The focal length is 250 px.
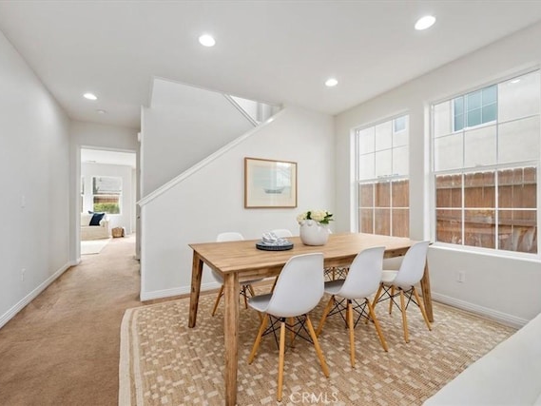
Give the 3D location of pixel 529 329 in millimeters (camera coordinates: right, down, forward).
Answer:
(938, 459, 919)

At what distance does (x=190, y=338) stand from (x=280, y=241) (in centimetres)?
110

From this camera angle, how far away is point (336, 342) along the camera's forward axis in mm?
2026

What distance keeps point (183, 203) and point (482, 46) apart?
3697 mm

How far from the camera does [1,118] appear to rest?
228 centimetres

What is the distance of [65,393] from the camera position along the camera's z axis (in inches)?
59.1

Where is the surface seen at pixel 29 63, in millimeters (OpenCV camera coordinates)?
(-2665, -1549, 2784)

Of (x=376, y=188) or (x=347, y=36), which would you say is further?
(x=376, y=188)

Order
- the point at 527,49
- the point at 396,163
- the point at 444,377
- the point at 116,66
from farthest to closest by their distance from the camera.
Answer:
the point at 396,163
the point at 116,66
the point at 527,49
the point at 444,377

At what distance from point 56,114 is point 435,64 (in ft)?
17.1

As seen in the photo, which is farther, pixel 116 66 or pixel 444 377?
pixel 116 66

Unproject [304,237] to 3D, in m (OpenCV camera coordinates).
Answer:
(0.32, 0.31, 2.32)

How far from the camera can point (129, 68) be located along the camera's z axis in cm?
291

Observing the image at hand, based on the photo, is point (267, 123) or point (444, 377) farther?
point (267, 123)

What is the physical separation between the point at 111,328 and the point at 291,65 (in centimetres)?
327

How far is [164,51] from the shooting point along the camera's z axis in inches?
102

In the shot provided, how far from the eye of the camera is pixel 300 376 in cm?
164

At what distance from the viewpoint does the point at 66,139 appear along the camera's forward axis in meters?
4.34

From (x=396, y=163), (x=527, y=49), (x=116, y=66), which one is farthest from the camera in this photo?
(x=396, y=163)

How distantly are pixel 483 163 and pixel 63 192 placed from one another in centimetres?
588

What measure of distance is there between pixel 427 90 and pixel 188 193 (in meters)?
3.23

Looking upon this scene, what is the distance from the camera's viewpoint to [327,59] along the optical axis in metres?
2.78

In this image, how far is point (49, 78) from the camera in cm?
313
